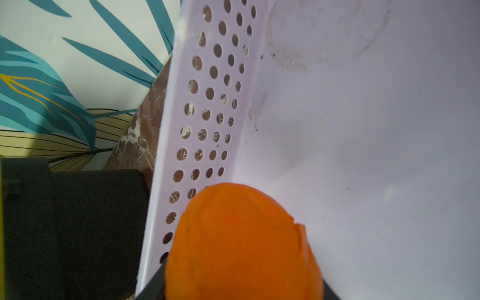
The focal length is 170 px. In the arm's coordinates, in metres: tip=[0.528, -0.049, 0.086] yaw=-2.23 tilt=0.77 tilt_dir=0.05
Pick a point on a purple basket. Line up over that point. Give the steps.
Purple basket: pixel (207, 103)
Spot straight below the gripper: (276, 215)
Offset right in the picture ≈ -0.032 m
Offset up in the picture ≈ 0.084 m
Picture right, in the arm's axes = (cos(yaw), sin(yaw)) = (cos(-2.23), sin(-2.23)) = (-0.612, -0.790)
Picture up, in the arm's axes = (-sin(yaw), cos(yaw)) = (0.790, -0.612)
Move = offset right · picture right + offset up · picture up = -0.032 · (-0.612, -0.790) + 0.084 · (0.790, -0.612) = (0.086, -0.026) m
New position = tip + move = (0.528, -0.049) + (0.086, -0.026) = (0.614, -0.075) m
Length of the move = √(0.086² + (-0.026)²) = 0.090 m
Lined up before moving (within 0.02 m)? 0.090 ≥ 0.02, so no
